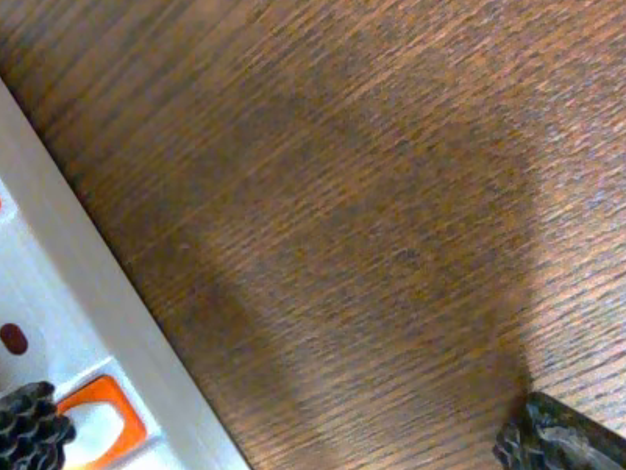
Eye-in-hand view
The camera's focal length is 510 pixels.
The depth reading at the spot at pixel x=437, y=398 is 10.5 centimetres.
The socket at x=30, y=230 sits 9.8 centimetres from the camera.
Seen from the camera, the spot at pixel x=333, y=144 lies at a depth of 10.0 centimetres.
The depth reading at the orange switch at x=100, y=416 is 9.8 centimetres.
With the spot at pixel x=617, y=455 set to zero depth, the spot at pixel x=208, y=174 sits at 3.9 centimetres.
